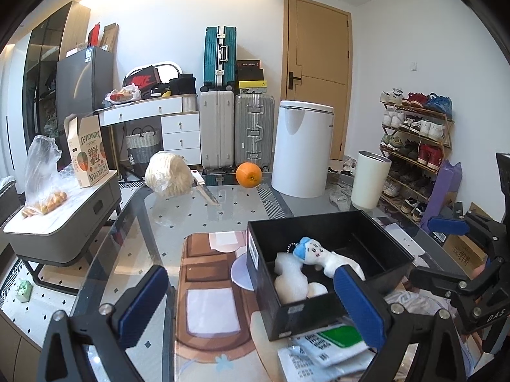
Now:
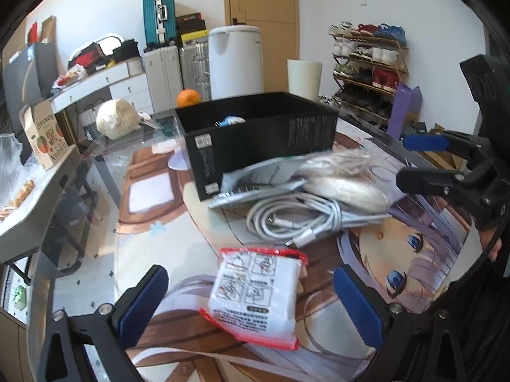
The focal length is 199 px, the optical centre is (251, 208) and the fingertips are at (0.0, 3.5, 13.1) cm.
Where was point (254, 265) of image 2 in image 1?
out of view
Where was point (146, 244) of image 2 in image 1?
[212, 378]
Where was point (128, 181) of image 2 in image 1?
[183, 283]
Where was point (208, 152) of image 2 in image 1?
[295, 315]
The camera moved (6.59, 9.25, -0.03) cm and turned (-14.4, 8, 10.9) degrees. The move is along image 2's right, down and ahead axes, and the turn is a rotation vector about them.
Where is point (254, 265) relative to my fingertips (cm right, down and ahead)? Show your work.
In image 1: out of view, so can't triangulate
Estimated depth ≈ 12.0 cm
Right of the camera = (x − centre x) × depth / focal length = (254 − 251) × 12.0 / 199 = 0.2 cm
Down from the camera = (y − centre y) × depth / focal length = (265 − 208) × 12.0 / 199 = 3.4 cm
From the fingertips = (right, down, depth) − fingertips = (0.2, 3.4, 12.0) − (0.0, 3.5, 13.1) = (0.2, -0.1, -1.1) cm
If I closed now, would that point be between the fingertips? yes
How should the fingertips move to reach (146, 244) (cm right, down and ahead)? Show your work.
In image 1: (212, 378)
Lens distortion: too large to triangulate
Estimated depth ≈ 16.0 cm
Right of the camera ≈ -9.5 cm
Down from the camera ≈ 3.3 cm
From the fingertips = (right, down, depth) − fingertips = (-9.5, 3.3, 16.0) − (0.0, 3.5, 13.1) = (-9.5, -0.2, 2.9) cm
If I closed now, would that point be between the fingertips? no
